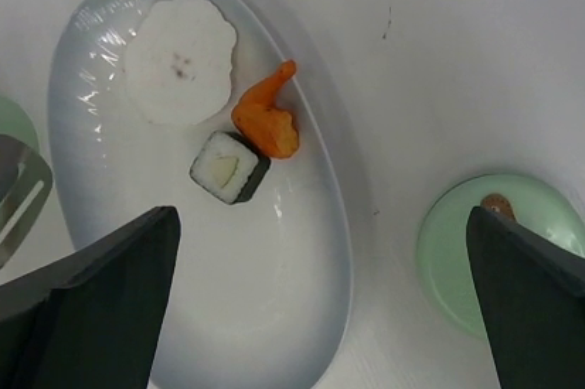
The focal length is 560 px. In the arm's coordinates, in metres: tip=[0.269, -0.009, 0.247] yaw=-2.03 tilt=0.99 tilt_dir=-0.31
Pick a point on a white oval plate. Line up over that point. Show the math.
White oval plate: at (262, 277)
Where the gripper would land: (405, 209)
Offset right in the picture ≈ -0.099 m
Offset up in the picture ≈ -0.047 m
Picture right, in the arm's axes = (cos(yaw), sin(yaw)) = (cos(-2.03), sin(-2.03)) = (-0.443, -0.896)
Picture up, in the arm's axes = (-sin(yaw), cos(yaw)) = (0.896, -0.443)
Move = offset right · picture right + offset up · picture up = -0.099 · (-0.443, -0.896) + (-0.047) · (0.896, -0.443) = (0.002, 0.110) m
Goal = tip + move = (0.269, -0.009) + (0.002, 0.110) = (0.271, 0.101) m
Length of the move = √(0.002² + 0.110²) = 0.110 m
Lined up before moving (within 0.02 m)? 0.110 ≥ 0.02, so no
